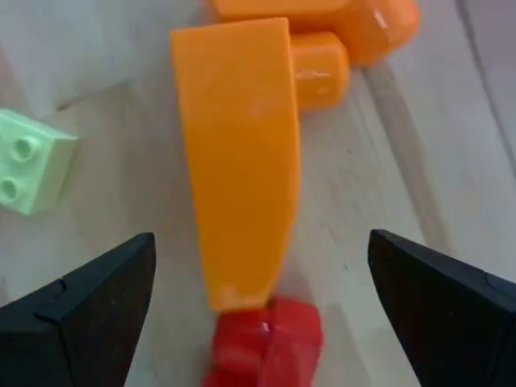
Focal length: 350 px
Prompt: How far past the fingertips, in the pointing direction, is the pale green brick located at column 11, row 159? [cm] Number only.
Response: 2.8

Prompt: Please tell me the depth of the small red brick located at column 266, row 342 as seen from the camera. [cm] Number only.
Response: 12.7

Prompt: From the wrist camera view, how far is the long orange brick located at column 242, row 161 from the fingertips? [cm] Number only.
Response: 3.1

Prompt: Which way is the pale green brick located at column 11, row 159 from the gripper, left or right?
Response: left

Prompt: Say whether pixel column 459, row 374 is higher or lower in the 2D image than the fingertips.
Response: lower

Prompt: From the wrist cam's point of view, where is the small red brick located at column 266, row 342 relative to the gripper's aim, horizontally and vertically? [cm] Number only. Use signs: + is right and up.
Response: (+0.0, -4.0)

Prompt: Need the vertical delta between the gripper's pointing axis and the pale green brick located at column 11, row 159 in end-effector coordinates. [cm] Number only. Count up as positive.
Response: +2.2

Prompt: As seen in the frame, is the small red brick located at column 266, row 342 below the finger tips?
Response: yes

